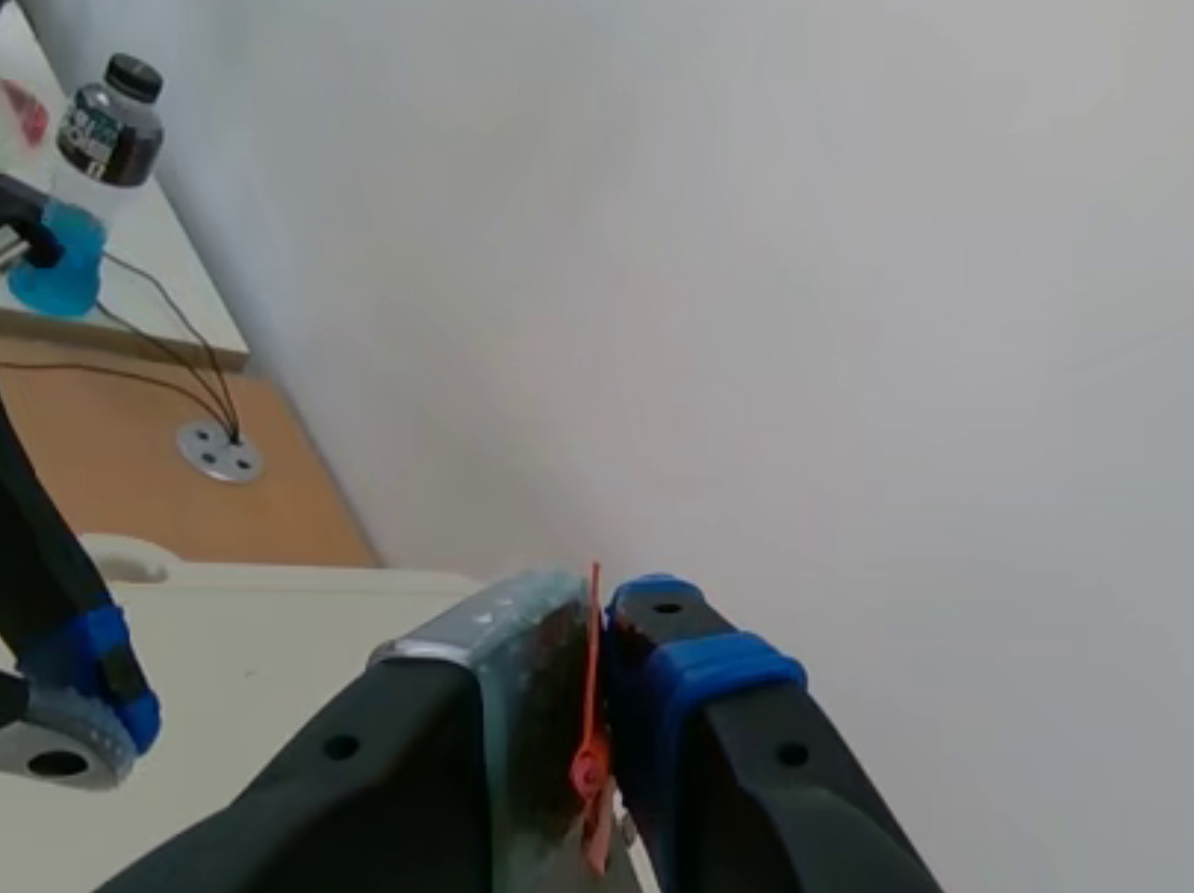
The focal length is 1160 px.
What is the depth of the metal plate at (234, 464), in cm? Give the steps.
True size ≈ 7.3 cm
Opposite edges: (178, 431), (258, 474)
Size in the image = sqrt((258 - 178)^2 + (474 - 431)^2) = 91 px
Distance from the camera = focal length * true size / size in the image = 1160 * 7.3 / 91 = 93.1 cm
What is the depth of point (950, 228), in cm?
67.4
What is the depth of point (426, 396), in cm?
96.9
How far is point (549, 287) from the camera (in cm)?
87.8
